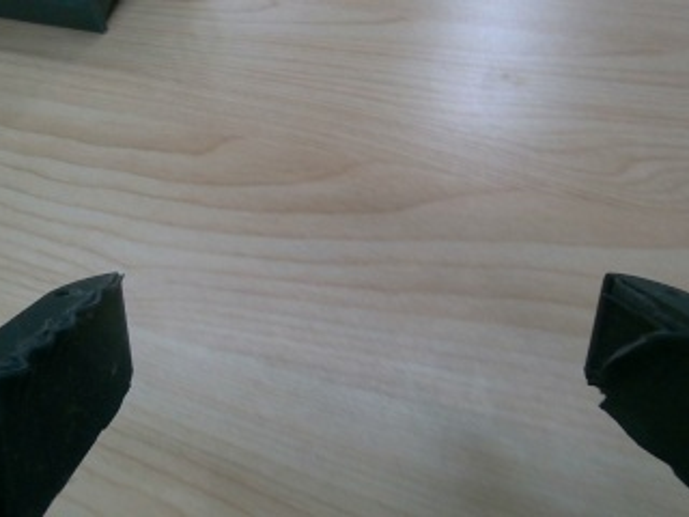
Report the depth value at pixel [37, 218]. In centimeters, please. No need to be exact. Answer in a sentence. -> Along the camera's viewing axis, pixel [37, 218] is 16 cm out.
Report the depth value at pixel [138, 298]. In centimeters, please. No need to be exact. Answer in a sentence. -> Along the camera's viewing axis, pixel [138, 298] is 15 cm out.
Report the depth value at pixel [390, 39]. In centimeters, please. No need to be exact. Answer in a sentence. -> Along the camera's viewing axis, pixel [390, 39] is 22 cm out.
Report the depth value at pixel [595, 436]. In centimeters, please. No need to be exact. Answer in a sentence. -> Along the camera's viewing axis, pixel [595, 436] is 13 cm out.
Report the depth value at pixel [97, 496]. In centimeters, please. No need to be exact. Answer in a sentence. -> Along the camera's viewing axis, pixel [97, 496] is 12 cm out.
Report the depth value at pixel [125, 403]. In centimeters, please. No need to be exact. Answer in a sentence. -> Along the camera's viewing axis, pixel [125, 403] is 13 cm out.
